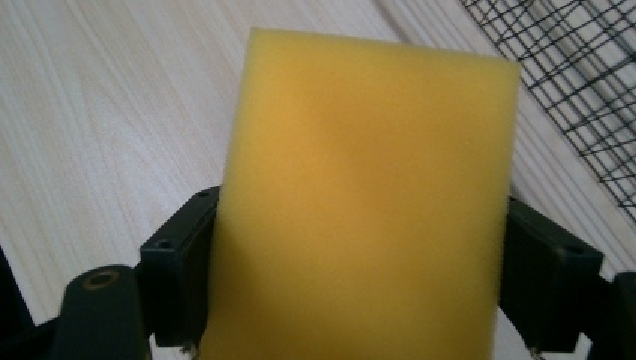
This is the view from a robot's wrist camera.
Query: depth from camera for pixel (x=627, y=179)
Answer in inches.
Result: About 5.9 in.
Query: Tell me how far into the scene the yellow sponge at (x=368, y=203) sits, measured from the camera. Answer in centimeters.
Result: 6.8 cm.
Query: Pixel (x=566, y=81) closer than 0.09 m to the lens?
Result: no
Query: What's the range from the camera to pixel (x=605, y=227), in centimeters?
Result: Looks like 14.6 cm.
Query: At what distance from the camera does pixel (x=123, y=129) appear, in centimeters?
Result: The depth is 16.4 cm.
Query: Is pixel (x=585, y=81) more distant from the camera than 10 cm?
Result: yes
